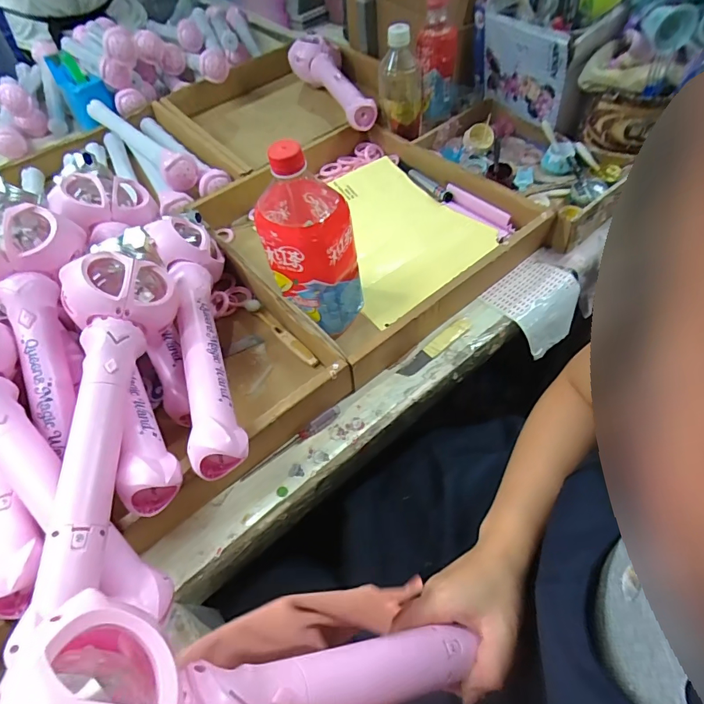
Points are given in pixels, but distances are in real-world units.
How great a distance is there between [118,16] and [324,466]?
1230 mm

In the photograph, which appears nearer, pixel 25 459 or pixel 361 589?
pixel 361 589

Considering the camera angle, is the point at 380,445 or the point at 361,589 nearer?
the point at 361,589

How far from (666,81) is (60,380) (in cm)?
80.5

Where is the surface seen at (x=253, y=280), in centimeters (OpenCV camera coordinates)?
(-12.1, -8.9, 53.4)

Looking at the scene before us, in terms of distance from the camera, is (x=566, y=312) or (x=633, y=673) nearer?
(x=633, y=673)

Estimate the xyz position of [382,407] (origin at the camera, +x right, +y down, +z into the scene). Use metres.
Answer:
(0.034, 0.061, 0.475)

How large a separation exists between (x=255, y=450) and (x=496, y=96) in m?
0.720

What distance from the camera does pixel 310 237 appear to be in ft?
1.328

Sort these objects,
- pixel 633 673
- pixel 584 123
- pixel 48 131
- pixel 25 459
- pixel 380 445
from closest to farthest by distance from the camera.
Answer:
pixel 633 673 < pixel 25 459 < pixel 380 445 < pixel 584 123 < pixel 48 131

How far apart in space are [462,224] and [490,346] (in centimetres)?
20.2

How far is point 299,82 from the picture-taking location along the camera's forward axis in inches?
36.19

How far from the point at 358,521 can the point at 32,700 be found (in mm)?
381

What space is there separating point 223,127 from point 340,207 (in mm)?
569

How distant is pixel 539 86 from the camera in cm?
66.5

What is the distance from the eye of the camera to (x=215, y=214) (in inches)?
25.71

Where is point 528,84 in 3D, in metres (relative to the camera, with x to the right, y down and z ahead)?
(0.276, -0.420, 0.678)

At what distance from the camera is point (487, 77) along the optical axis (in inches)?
29.29

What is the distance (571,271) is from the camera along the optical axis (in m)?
0.562

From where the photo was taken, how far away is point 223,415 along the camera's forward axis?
37.6 cm

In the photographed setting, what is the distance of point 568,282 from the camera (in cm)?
55.1

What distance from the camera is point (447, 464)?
0.546 meters

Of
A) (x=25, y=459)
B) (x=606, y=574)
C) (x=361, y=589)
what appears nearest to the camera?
(x=606, y=574)
